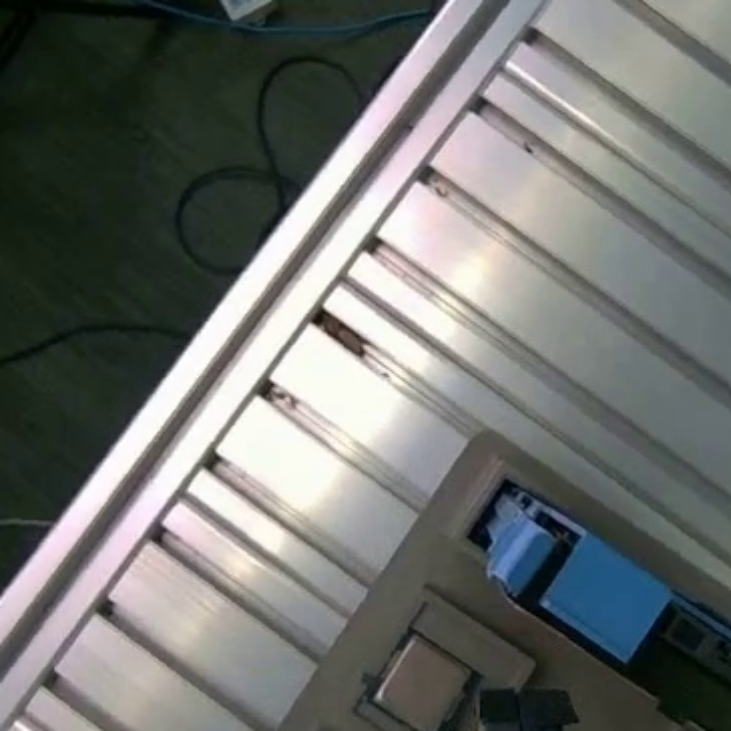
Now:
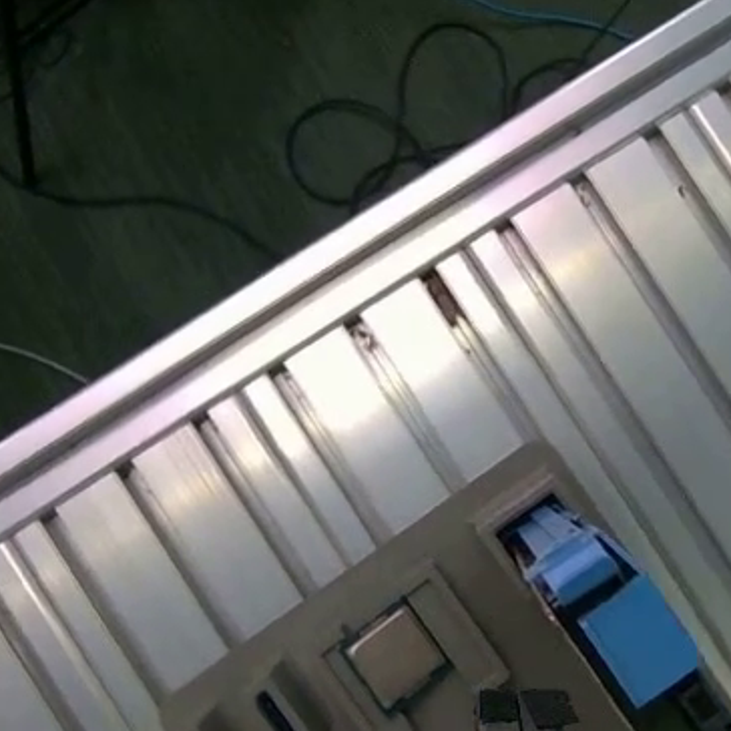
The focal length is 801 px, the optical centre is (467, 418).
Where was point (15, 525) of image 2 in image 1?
[22, 698]
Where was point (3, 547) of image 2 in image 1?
[19, 725]
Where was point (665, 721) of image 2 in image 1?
[664, 662]
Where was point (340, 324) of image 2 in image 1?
[255, 394]
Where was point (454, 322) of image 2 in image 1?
[362, 351]
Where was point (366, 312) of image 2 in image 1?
[274, 374]
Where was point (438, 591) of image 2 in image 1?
[439, 609]
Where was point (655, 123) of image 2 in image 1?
[478, 93]
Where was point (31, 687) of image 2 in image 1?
out of view
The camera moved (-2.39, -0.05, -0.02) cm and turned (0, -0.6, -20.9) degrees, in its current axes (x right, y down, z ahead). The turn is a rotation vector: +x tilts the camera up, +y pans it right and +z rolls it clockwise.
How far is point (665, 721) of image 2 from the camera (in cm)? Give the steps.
In image 1: (664, 662)
Lens distortion: small
Without the rotation = (664, 662) rotated by (0, 0.6, 20.9) degrees = (572, 718)
Disparity in x = 572 − 665 = -93 px
Pixels from centre = 572 − 467 = 105 px
Depth = (focal length × move right − pixels from centre × move ahead) / disparity = (801 × (-2.39) − 105 × (-0.02)) / (-93) = (-1914.39 − (-2.1)) / (-93) = -1912.29 / (-93) = 20.6 cm
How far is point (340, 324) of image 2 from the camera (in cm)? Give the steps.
In image 1: (255, 394)
Lens distortion: small
Without the rotation = (255, 394) rotated by (0, 0.6, 20.9) degrees = (286, 322)
Disparity in x = 286 − 340 = -54 px
Pixels from centre = 286 − 467 = -181 px
Depth = (focal length × move right − pixels from centre × move ahead) / disparity = (801 × (-2.39) − (-181) × (-0.02)) / (-54) = (-1914.39 − 3.62) / (-54) = -1918.01 / (-54) = 35.5 cm
